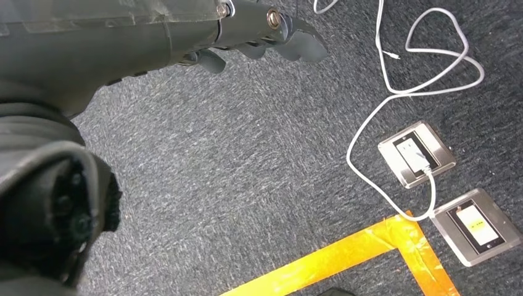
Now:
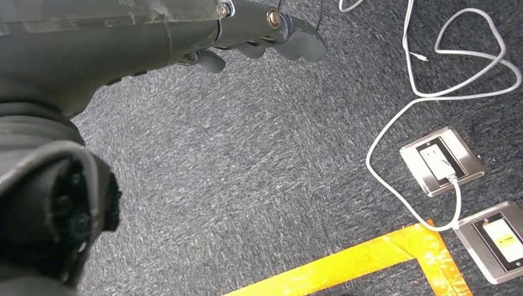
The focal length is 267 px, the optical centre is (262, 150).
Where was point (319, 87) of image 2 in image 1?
[298, 87]
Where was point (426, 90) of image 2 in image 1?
[399, 87]
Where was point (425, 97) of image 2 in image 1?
[399, 94]
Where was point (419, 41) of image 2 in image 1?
[390, 40]
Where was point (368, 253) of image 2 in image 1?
[353, 246]
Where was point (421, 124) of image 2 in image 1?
[396, 120]
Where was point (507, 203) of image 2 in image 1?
[477, 190]
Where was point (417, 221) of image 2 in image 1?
[397, 213]
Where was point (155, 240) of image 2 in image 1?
[144, 247]
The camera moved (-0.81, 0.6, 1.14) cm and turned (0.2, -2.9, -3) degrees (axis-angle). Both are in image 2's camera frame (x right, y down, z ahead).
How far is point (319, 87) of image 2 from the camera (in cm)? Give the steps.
Same point in image 1: (298, 87)
Lens distortion: small
Corrected for the turn = (298, 87) rotated by (-0.2, 2.9, 3) degrees = (315, 90)
Shift in x = 315 - 319 = -4 px, too small to triangulate
Depth by eye: about 69.4 cm
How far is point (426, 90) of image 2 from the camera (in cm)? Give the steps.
Same point in image 1: (399, 87)
Lens distortion: small
Corrected for the turn = (399, 87) rotated by (-0.2, 2.9, 3) degrees = (420, 94)
Shift in x = 420 - 426 = -6 px, too small to triangulate
Depth by eye: about 58.8 cm
